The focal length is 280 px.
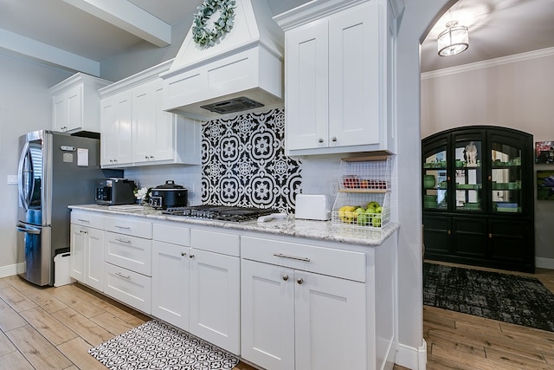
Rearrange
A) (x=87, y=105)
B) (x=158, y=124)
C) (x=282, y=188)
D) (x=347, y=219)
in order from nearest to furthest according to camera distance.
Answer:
(x=347, y=219) < (x=282, y=188) < (x=158, y=124) < (x=87, y=105)

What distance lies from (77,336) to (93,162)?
2.11 meters

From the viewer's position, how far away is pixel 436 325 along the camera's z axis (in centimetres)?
232

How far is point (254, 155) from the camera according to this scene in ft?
8.37

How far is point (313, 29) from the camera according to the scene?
5.97ft

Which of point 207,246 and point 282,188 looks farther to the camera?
point 282,188

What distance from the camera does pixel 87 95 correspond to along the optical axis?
3443mm

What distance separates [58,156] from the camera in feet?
10.2

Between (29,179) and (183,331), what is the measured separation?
268cm

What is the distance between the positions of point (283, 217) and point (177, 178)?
1.66 m

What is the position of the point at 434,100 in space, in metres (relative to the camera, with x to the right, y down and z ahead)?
(2.50, -1.34, 4.38)

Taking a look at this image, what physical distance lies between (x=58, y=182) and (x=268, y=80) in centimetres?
275

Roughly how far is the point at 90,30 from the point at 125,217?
2.43 meters

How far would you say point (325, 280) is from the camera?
1429 mm

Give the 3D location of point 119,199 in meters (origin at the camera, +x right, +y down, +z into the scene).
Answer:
(-1.84, 0.17, 3.24)

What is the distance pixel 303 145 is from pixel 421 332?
4.82 feet

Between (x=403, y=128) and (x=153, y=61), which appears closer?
(x=403, y=128)

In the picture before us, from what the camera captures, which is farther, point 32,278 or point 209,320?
point 32,278

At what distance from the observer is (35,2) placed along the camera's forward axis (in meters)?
2.75

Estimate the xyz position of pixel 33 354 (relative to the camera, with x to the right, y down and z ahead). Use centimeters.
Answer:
(-169, 117, 192)

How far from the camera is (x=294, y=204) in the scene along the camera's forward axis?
2311 mm

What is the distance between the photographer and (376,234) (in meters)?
1.46

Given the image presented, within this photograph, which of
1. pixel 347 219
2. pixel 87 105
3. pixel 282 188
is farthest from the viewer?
pixel 87 105
